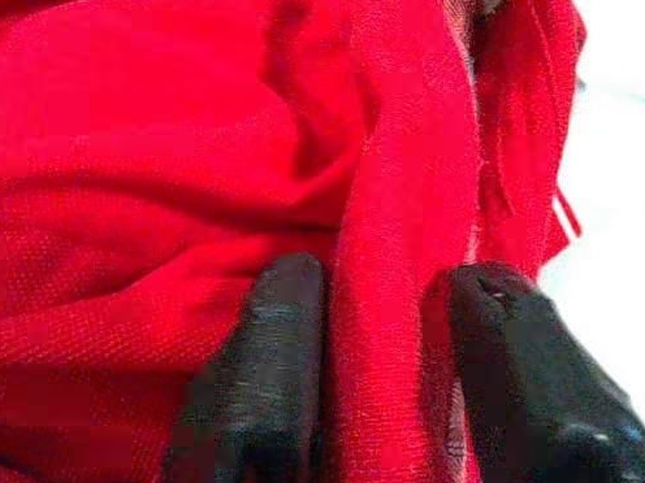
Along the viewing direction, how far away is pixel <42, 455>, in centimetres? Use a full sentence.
The camera sees pixel <42, 455> at a depth of 9.1 cm.
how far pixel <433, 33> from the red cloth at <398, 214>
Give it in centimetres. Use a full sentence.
The vector from pixel <433, 33> to the red cloth at <398, 214> has a length of 4.8 cm.
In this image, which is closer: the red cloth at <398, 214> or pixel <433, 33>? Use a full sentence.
Between the red cloth at <398, 214> and pixel <433, 33>, the lens is nearest to the red cloth at <398, 214>.
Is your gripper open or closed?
Open, fingers apart
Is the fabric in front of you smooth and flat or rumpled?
Rumpled, with folds
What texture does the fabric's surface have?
A fine knitted or woven texture
